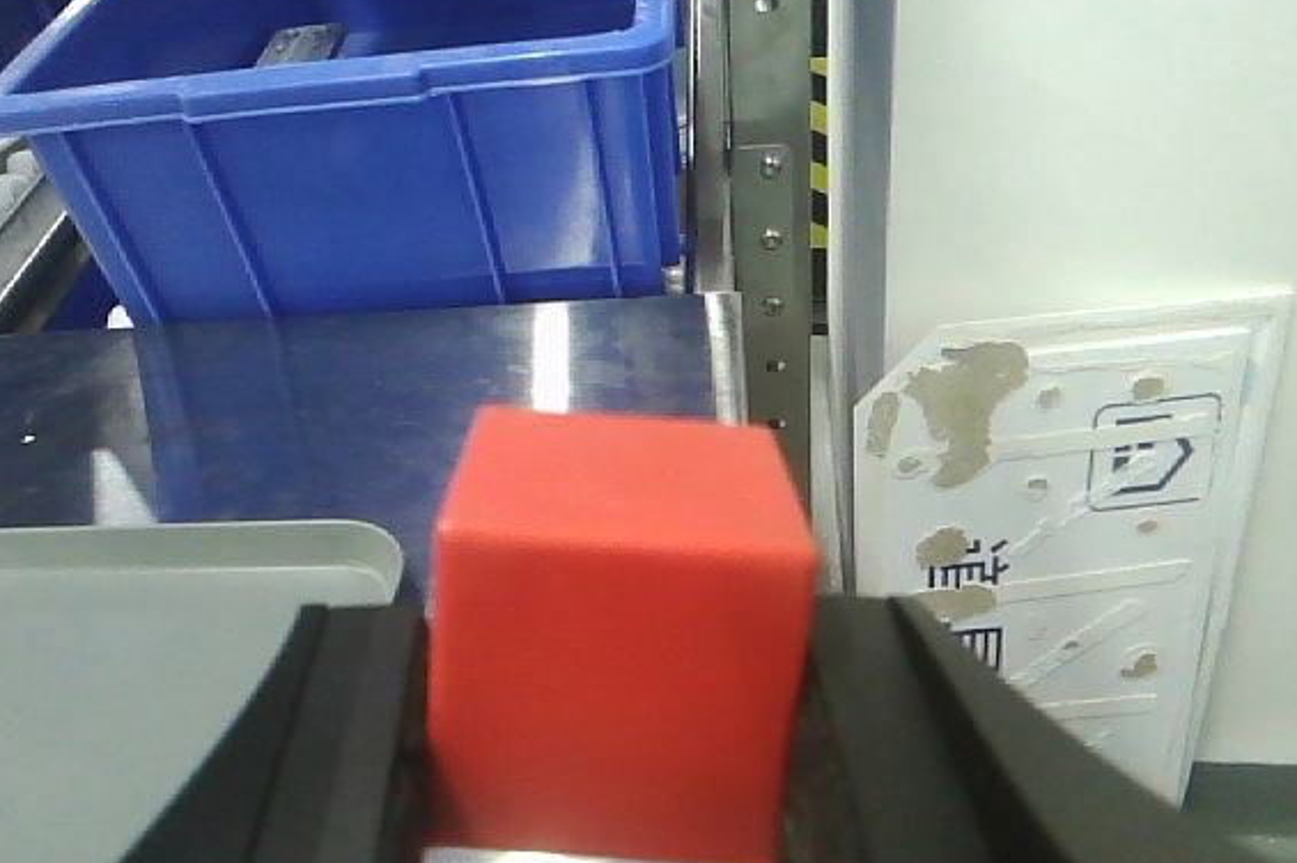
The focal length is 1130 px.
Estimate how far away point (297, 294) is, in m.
0.631
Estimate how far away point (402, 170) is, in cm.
57.5
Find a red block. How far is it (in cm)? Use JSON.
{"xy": [623, 570], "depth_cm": 9.4}
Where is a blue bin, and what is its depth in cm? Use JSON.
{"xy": [480, 150], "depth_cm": 56.5}
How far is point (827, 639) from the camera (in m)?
0.105
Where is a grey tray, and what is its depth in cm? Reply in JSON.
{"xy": [63, 671], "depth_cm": 40.6}
